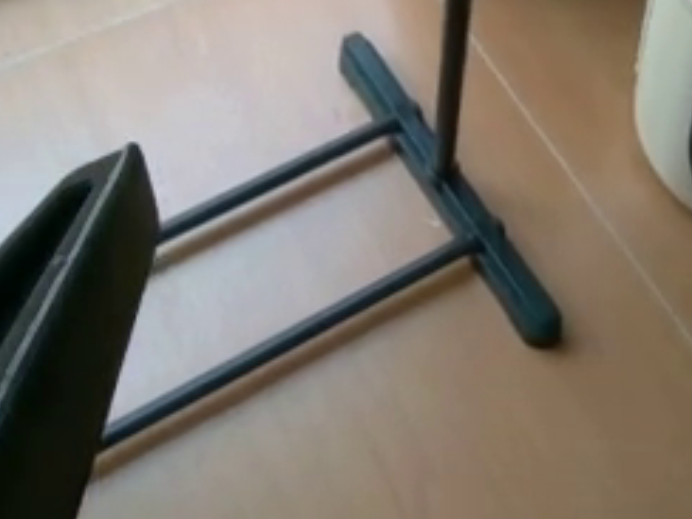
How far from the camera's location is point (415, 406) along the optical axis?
0.878 m

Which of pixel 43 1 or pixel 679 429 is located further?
pixel 43 1

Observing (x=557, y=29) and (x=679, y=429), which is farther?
(x=557, y=29)

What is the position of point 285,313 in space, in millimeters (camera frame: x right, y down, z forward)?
(-57, 52, 929)

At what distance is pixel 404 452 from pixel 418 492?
0.038m

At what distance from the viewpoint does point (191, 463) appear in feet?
2.853

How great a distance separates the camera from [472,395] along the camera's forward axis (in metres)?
0.878

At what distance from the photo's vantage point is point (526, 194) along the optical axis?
96.6 cm

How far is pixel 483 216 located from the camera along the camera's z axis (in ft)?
3.051

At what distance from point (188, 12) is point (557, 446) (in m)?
0.642

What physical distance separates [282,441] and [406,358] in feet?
0.457

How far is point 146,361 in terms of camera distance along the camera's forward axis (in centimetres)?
91.7

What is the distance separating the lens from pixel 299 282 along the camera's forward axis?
3.086 feet

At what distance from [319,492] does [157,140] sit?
418 mm

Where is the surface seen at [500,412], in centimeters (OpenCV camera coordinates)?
(14.7, 14.4, 87.0)

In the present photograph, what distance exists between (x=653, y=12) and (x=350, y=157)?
35.4cm

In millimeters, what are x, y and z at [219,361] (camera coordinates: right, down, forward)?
(-118, 97, 911)

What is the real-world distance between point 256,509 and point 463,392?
21.5 cm

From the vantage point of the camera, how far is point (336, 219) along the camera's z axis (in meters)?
0.968

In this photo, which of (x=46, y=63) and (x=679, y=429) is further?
(x=46, y=63)

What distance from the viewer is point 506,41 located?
41.43 inches
